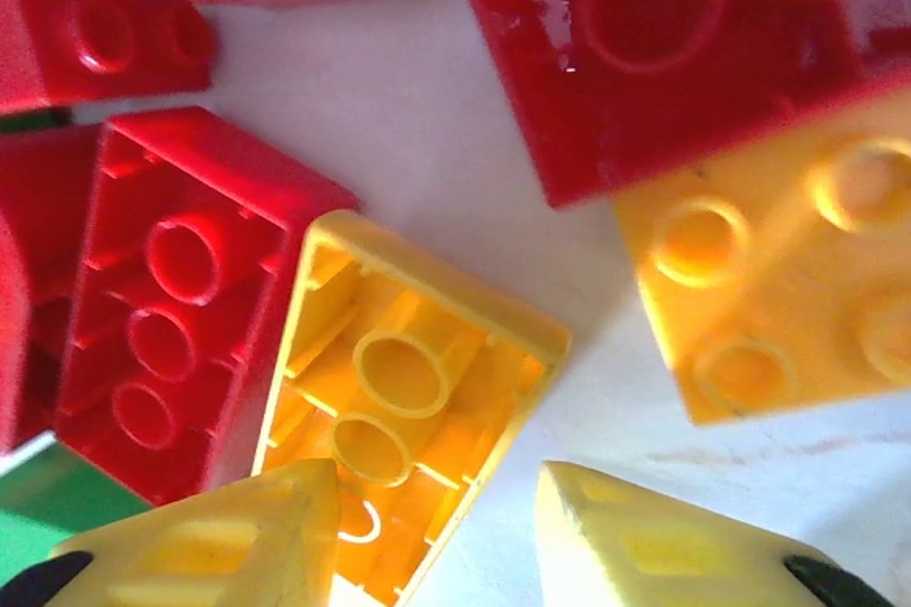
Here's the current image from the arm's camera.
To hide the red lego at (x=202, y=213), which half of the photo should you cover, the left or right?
left

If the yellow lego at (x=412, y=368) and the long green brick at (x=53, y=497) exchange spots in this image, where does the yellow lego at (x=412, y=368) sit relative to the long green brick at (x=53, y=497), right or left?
left

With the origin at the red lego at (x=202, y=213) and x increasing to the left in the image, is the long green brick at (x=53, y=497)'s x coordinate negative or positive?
positive

